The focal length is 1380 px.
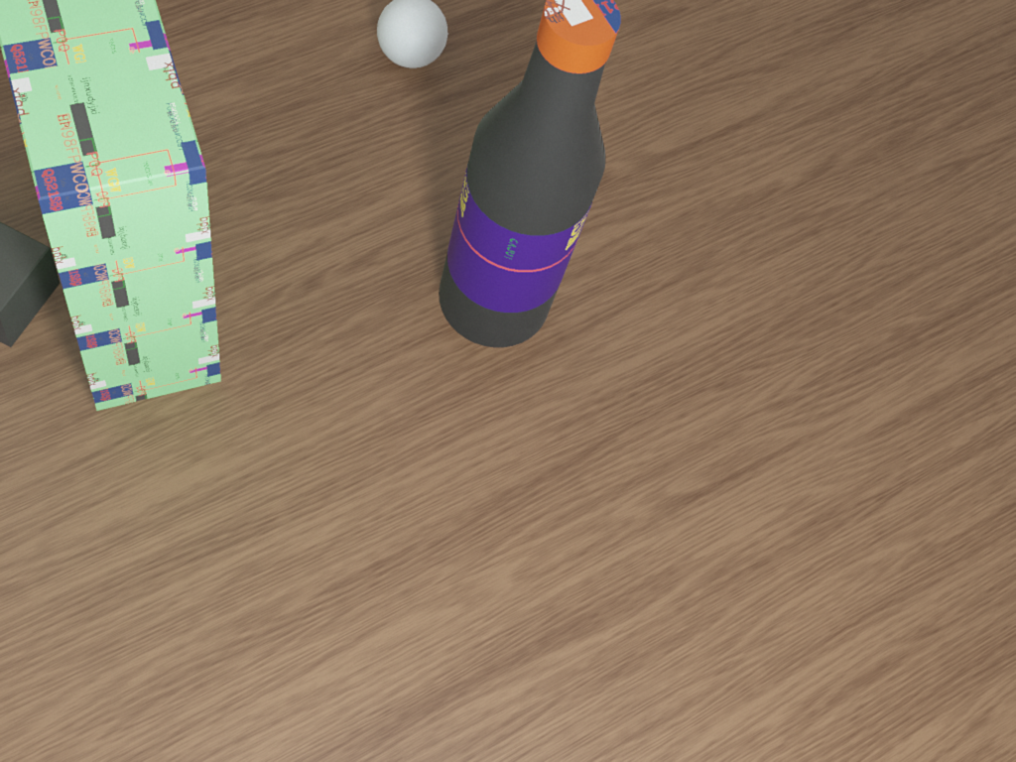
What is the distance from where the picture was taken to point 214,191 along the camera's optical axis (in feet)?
2.422

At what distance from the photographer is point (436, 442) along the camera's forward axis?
27.46 inches

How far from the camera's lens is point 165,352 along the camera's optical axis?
64.4cm

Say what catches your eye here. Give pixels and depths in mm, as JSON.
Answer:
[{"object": "bottle", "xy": [530, 182], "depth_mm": 592}, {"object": "ball", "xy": [412, 32], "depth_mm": 759}]

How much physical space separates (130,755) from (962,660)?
1.328ft

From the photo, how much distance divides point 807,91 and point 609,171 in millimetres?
142

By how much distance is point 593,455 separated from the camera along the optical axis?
708mm

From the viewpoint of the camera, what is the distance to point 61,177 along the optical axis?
50.8 centimetres

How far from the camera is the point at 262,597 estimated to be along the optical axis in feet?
2.134

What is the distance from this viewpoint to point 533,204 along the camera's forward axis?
0.600 meters

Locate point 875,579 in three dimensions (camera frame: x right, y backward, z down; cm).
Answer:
(18.7, -70.4, 10.1)

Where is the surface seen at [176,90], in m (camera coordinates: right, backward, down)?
(-0.128, -0.531, -0.112)

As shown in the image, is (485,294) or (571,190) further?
(485,294)

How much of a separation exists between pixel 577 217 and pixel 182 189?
0.183 m

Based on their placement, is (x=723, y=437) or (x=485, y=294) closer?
(x=485, y=294)

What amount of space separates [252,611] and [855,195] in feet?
1.373

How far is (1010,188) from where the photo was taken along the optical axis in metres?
0.824

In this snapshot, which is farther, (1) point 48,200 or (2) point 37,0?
(2) point 37,0
